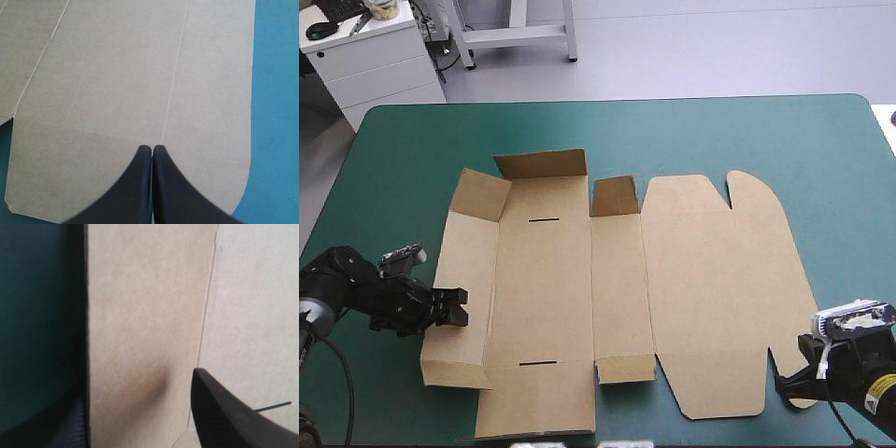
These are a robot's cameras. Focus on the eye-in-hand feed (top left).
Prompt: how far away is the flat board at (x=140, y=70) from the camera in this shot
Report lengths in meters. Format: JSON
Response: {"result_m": 0.307}

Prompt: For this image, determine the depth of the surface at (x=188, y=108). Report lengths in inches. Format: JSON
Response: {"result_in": 11.2}

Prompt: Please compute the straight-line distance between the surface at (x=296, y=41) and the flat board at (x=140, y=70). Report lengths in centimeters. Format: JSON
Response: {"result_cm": 21.8}

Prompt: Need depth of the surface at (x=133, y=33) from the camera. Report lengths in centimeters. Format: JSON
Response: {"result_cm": 33.3}

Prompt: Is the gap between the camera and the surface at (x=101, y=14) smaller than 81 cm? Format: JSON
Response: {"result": true}

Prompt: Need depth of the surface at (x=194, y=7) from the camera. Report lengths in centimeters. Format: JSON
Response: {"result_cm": 35.0}

